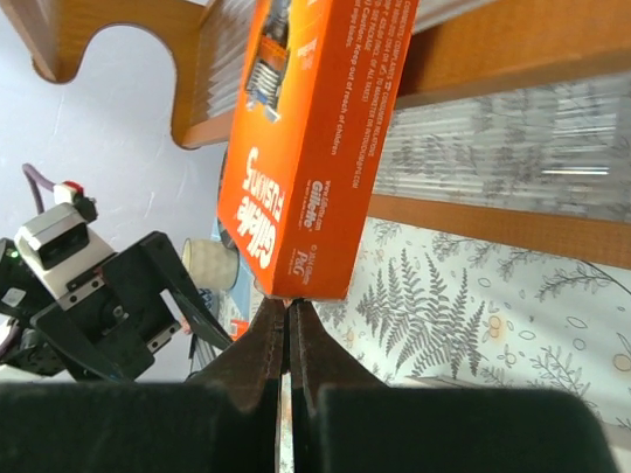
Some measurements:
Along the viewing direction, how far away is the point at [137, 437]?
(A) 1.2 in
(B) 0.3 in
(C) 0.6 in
A
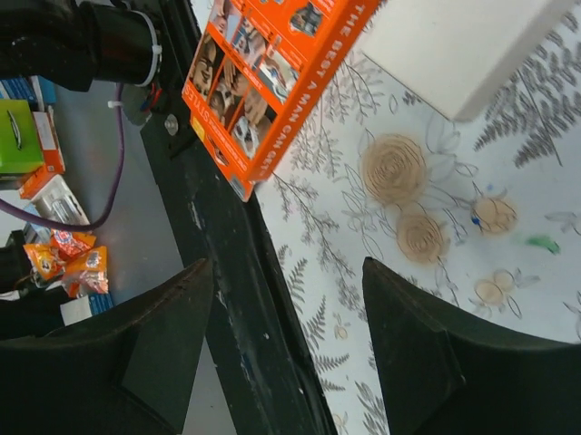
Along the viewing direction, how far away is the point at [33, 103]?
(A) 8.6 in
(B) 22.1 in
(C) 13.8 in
B
